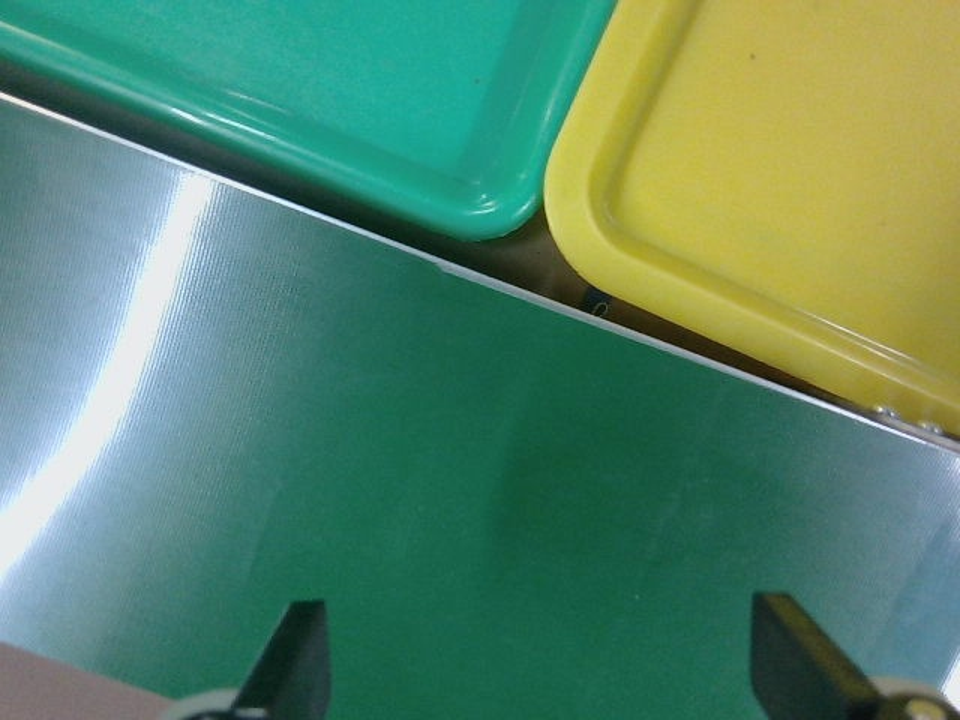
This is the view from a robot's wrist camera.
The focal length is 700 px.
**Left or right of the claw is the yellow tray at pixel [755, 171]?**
right

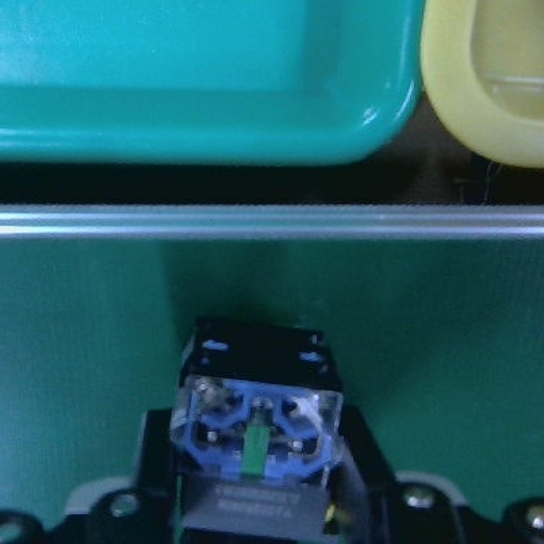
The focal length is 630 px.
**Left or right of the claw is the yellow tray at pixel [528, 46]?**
right

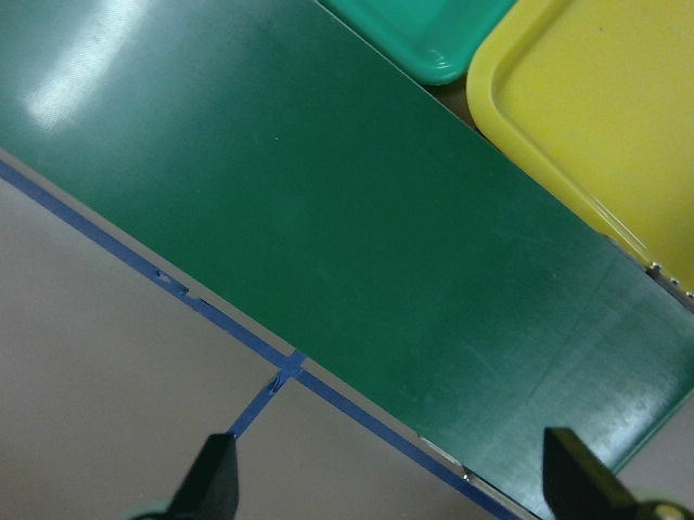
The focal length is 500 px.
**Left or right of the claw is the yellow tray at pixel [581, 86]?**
right

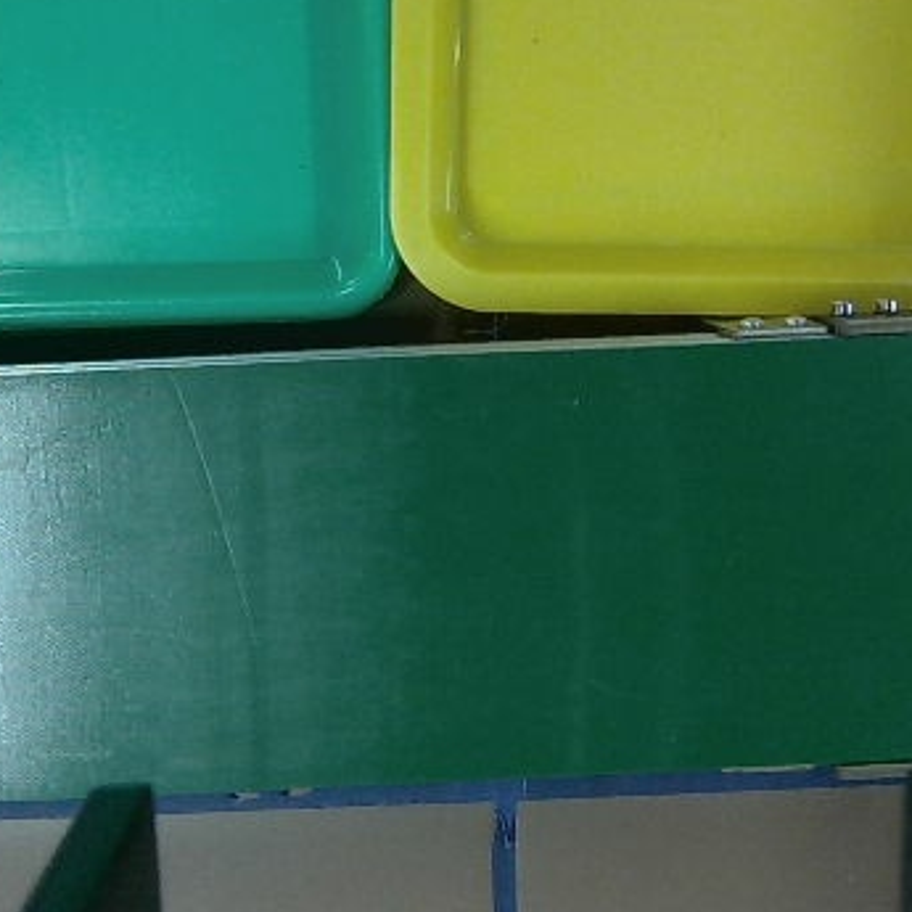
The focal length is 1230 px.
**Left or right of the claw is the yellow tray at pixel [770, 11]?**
right

